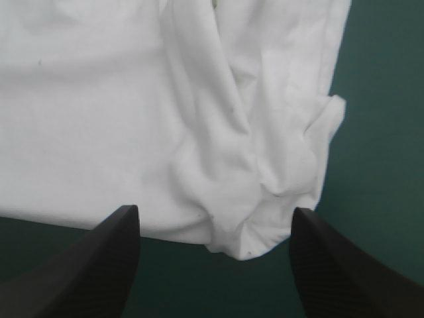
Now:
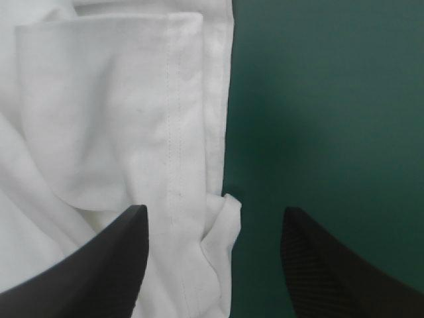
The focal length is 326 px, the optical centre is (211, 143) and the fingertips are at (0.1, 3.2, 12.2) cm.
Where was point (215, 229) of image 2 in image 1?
[320, 120]
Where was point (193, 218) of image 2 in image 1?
[303, 108]
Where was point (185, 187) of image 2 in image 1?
[302, 82]
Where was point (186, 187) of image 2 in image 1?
[302, 82]
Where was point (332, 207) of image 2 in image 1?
out of view
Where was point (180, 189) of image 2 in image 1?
[297, 81]
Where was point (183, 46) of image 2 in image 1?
out of view
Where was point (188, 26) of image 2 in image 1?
out of view
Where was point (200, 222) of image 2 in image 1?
[308, 113]
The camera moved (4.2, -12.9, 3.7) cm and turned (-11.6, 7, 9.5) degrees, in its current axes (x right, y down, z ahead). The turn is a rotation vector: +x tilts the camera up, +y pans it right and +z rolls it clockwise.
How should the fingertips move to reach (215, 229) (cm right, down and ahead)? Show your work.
Same point in image 1: (320, 120)
Lens distortion: small
Without the rotation = (320, 120) rotated by (11.6, -7, -9.5) degrees = (270, 39)
Disparity in y = 39 - 229 = -190 px
Pixels from centre = 39 - 143 = -104 px
Depth = (focal length · move down - pixels from centre · move ahead) / disparity = (326 · (-12.9) - (-104) · 3.7) / (-190) = (-4205.4 - (-384.8)) / (-190) = -3820.6 / (-190) = 20.1 cm
Right of the camera = (x - centre x) · depth / focal length = (215 - 211) · 20.1 / 326 = 0.2 cm
Down from the camera = (y - centre y) · depth / focal length = (229 - 143) · 20.1 / 326 = 5.3 cm
From the fingertips = (right, down, depth) - fingertips = (0.2, 5.3, 20.1) - (0.1, 3.2, 12.2) = (0.1, 2.1, 7.9) cm
Between the fingers? no
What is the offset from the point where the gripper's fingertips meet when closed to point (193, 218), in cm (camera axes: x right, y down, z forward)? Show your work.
Same point in image 1: (303, 108)
Lens distortion: small
Without the rotation = (303, 108) rotated by (11.6, -7, -9.5) degrees = (252, 29)
Disparity in y = 29 - 218 = -189 px
Pixels from centre = 29 - 143 = -114 px
Depth = (focal length · move down - pixels from centre · move ahead) / disparity = (326 · (-12.9) - (-114) · 3.7) / (-189) = (-4205.4 - (-421.8)) / (-189) = -3783.6 / (-189) = 20.0 cm
Right of the camera = (x - centre x) · depth / focal length = (193 - 211) · 20.0 / 326 = -1.1 cm
Down from the camera = (y - centre y) · depth / focal length = (218 - 143) · 20.0 / 326 = 4.6 cm
From the fingertips = (right, down, depth) - fingertips = (-1.1, 4.6, 20.0) - (0.1, 3.2, 12.2) = (-1.2, 1.4, 7.8) cm
Between the fingers? no
